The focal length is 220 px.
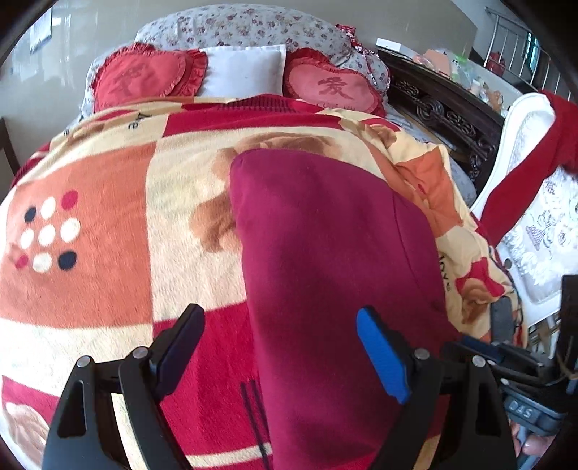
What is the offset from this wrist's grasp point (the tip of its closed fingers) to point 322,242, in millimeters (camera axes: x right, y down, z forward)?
(29, -38, 17)

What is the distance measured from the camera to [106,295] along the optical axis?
0.557 ft

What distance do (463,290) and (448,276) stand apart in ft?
0.170

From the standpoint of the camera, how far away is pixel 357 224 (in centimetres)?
16.2

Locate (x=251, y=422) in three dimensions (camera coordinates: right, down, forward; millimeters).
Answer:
(-21, 137, 132)

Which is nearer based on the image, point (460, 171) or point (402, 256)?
point (402, 256)

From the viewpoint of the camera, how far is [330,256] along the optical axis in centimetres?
14.5

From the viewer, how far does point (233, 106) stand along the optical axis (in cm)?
35.1

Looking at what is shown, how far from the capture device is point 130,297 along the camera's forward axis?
6.87 inches

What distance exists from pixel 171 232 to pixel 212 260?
5.4 centimetres

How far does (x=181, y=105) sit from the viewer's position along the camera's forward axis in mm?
317

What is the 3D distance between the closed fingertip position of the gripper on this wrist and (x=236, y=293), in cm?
7.4

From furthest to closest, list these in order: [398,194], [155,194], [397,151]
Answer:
1. [397,151]
2. [155,194]
3. [398,194]

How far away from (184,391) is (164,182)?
0.206 meters

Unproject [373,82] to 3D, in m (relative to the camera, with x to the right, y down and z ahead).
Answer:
(0.431, -0.753, 0.736)

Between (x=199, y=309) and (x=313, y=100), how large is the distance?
0.777m

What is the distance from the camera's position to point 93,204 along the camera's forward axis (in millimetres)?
193

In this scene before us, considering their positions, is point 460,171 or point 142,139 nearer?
point 142,139

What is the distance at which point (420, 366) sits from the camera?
6.1cm

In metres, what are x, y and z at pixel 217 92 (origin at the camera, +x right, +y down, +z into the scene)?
(-0.182, -0.457, 0.522)

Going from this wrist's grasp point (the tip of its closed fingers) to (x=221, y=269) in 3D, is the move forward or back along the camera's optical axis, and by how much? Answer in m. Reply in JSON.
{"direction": "forward", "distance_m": 0.070}

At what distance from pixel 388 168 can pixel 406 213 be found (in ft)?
0.527

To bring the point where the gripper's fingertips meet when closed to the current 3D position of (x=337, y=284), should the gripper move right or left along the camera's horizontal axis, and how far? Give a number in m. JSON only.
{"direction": "right", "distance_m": 0.038}

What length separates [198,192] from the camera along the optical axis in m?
0.217

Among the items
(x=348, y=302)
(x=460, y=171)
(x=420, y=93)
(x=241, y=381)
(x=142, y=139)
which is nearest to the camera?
(x=348, y=302)

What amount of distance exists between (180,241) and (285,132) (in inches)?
8.38

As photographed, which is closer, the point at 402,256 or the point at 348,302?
the point at 348,302
